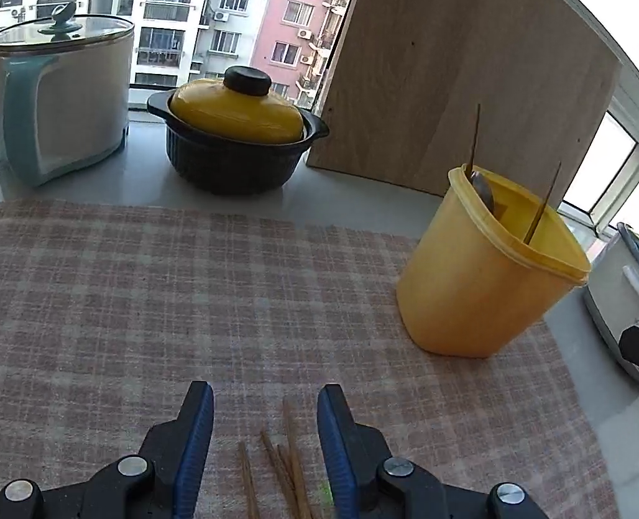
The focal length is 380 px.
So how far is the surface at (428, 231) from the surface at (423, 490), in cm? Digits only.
28.8

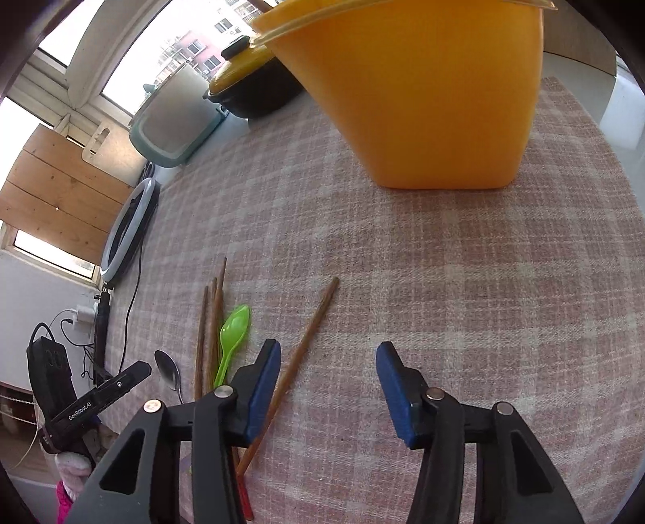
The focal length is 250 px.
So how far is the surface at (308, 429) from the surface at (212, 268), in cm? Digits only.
17.9

